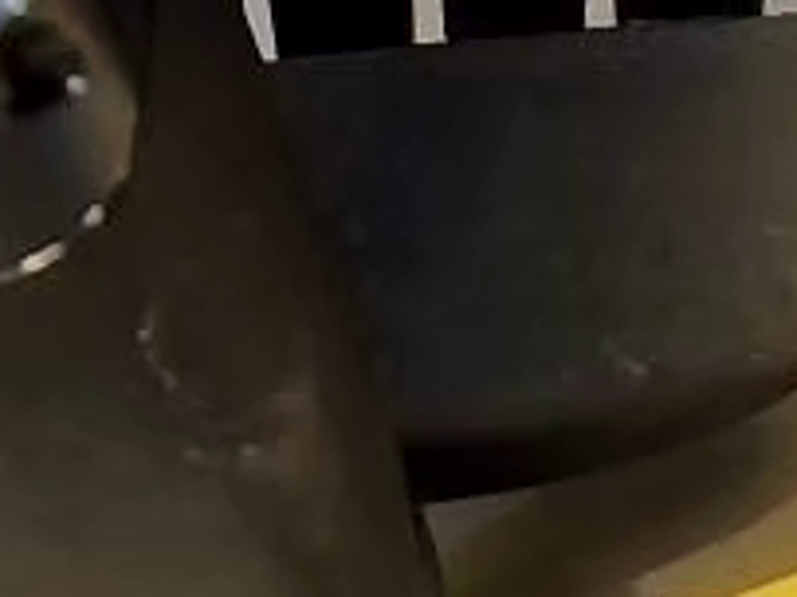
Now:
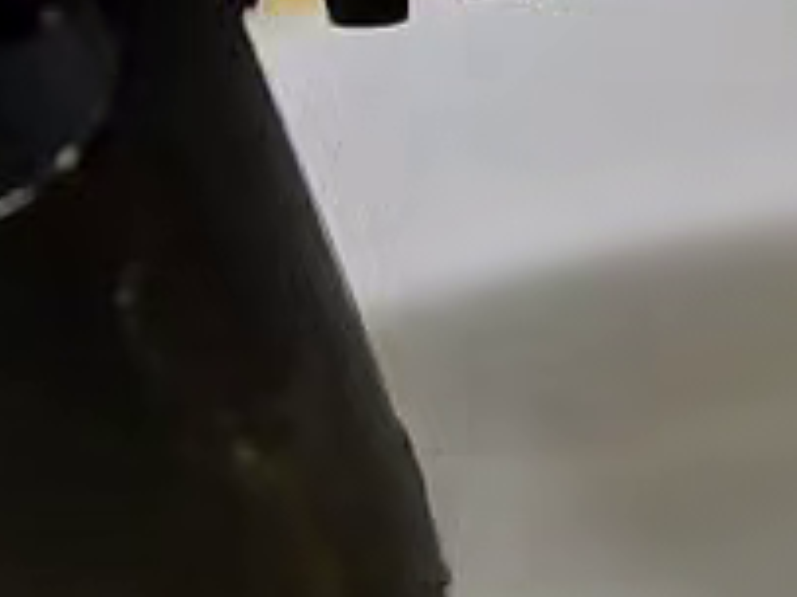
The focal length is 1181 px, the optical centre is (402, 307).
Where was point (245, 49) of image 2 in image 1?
on the gripper
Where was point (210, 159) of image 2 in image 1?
on the gripper
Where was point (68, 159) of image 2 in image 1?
on the gripper
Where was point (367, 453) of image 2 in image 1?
on the gripper
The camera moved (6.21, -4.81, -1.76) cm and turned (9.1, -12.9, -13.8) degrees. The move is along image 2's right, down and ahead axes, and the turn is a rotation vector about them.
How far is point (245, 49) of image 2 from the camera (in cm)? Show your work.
Match in image 1: it moves with the camera, so can't triangulate
Depth by eye ≈ 6.1 cm
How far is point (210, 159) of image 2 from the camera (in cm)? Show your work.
Match in image 1: it moves with the camera, so can't triangulate
Depth by eye ≈ 5.5 cm
